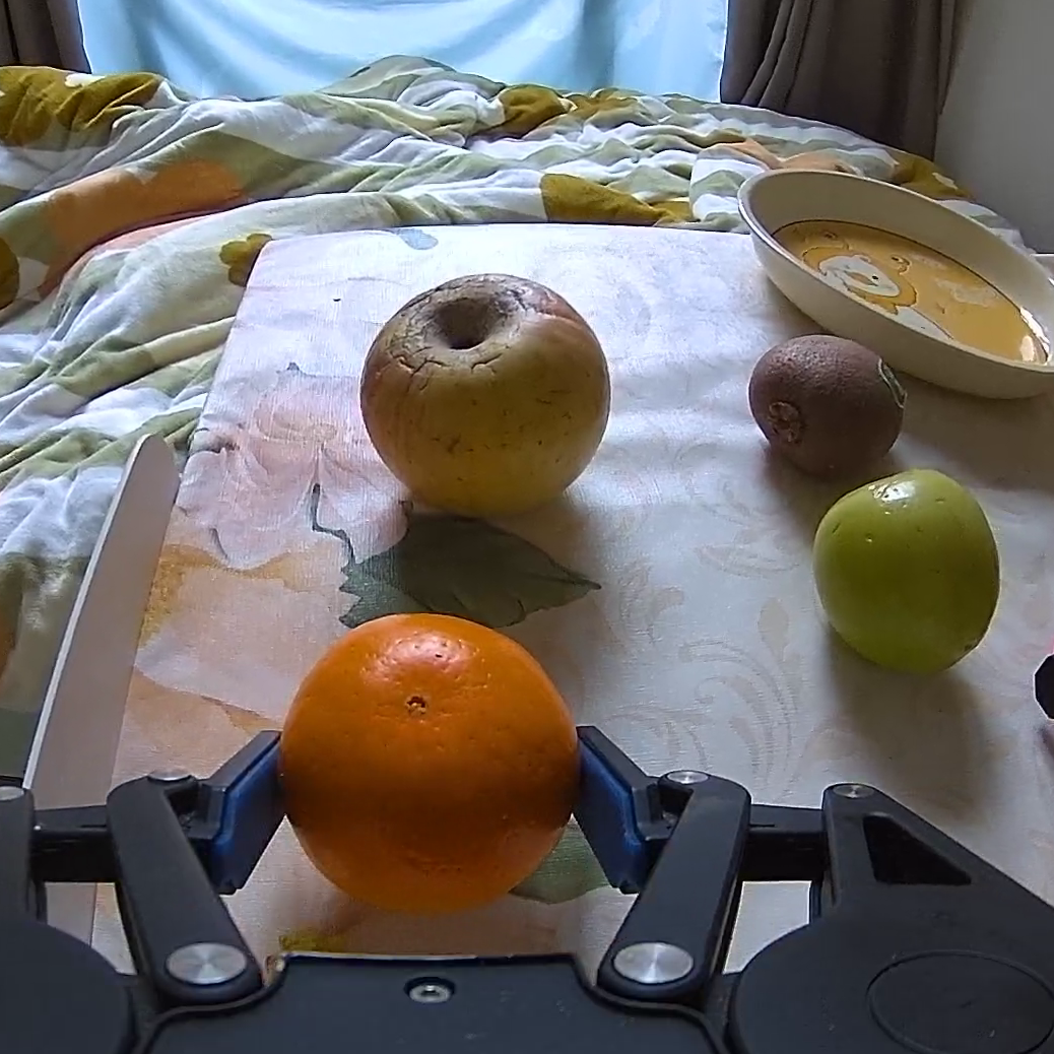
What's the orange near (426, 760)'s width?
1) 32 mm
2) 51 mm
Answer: 2) 51 mm
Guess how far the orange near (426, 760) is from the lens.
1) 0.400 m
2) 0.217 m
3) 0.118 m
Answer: 3) 0.118 m
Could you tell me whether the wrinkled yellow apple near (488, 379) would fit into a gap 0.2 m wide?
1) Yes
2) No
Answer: 1) Yes
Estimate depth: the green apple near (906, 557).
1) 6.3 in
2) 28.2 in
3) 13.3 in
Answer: 1) 6.3 in
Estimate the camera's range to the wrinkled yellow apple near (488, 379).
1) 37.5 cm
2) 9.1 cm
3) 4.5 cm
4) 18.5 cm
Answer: 4) 18.5 cm
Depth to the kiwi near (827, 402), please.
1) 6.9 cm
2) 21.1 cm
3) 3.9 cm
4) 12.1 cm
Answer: 2) 21.1 cm
